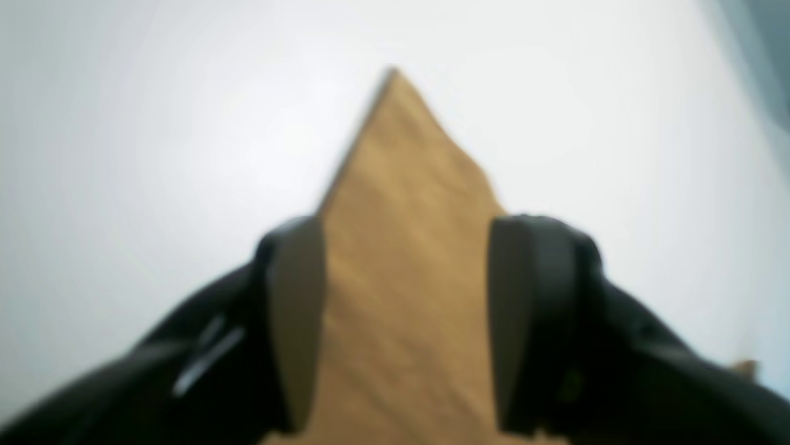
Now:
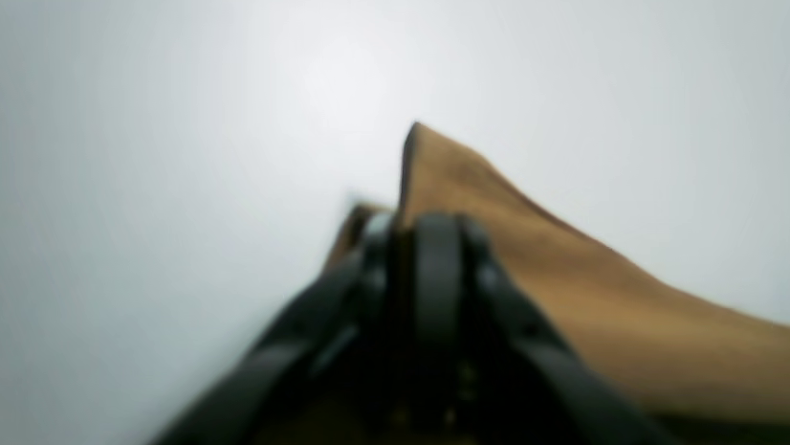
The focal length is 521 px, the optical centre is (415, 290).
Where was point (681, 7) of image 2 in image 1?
[566, 199]
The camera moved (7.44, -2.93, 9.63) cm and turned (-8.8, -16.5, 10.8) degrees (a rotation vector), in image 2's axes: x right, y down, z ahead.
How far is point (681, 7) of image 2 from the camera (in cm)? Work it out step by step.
Same point in image 1: (566, 199)
Lens distortion: small
With the camera's turn undone = (566, 199) rotated by (8.8, 16.5, -10.8) degrees = (727, 46)
Shift in x = 727 - 681 = 46 px
Pixels from centre = 727 - 415 = 312 px
Depth = (focal length × move right - pixels from centre × move ahead) / shift = (521 × 7.44 - 312 × 9.63) / 46 = (3876.24 - 3004.56) / 46 = 871.68 / 46 = 18.9 cm
